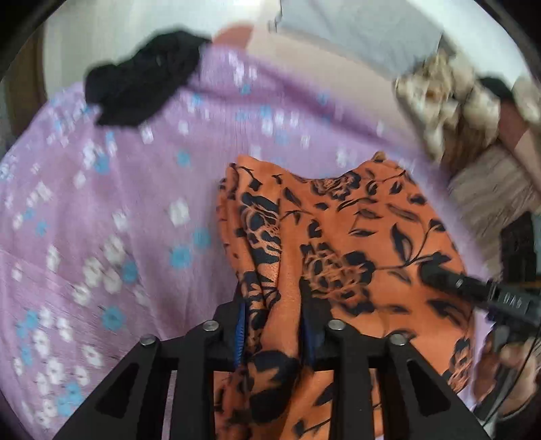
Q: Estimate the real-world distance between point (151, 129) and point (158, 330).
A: 308 mm
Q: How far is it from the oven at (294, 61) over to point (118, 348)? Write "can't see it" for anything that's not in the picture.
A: can't see it
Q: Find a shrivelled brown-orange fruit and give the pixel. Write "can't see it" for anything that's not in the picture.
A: can't see it
